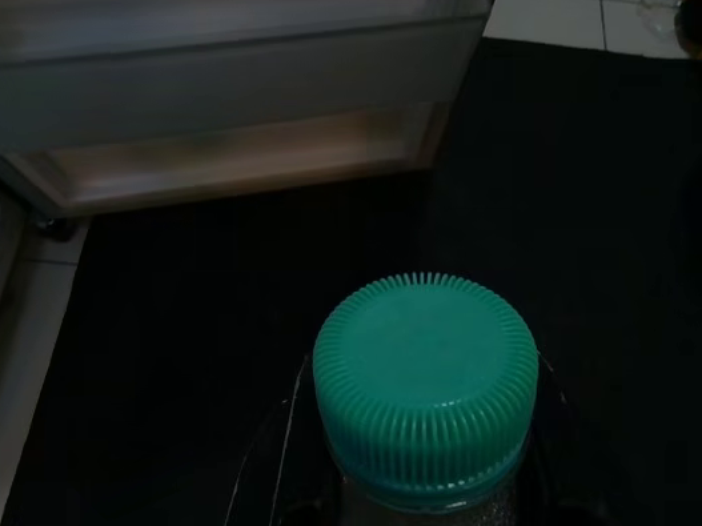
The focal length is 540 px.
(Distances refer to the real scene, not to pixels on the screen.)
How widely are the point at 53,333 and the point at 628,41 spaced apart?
934 mm

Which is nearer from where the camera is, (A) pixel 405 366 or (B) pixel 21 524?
(A) pixel 405 366

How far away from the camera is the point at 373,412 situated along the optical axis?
2.53 inches

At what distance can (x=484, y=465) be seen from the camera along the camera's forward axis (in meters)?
0.064

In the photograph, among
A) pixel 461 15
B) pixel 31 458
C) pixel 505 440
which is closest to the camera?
pixel 505 440

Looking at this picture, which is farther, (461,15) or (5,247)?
(5,247)

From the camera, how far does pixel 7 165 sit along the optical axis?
58.9cm

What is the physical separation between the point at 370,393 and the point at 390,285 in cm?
2.0

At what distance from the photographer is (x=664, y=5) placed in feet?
2.896

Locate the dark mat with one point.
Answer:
(205, 330)

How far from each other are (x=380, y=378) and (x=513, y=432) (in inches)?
0.68

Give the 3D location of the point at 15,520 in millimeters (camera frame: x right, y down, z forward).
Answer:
(-331, 253, 555)

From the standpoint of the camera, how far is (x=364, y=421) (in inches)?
2.54

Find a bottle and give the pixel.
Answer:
(424,424)

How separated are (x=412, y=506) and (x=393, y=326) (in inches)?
0.86

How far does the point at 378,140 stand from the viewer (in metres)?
0.716

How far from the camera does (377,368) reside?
0.224ft

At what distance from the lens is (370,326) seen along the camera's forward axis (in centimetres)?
7.4

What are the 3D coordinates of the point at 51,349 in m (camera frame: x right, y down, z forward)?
(-0.342, 0.098, 0.632)
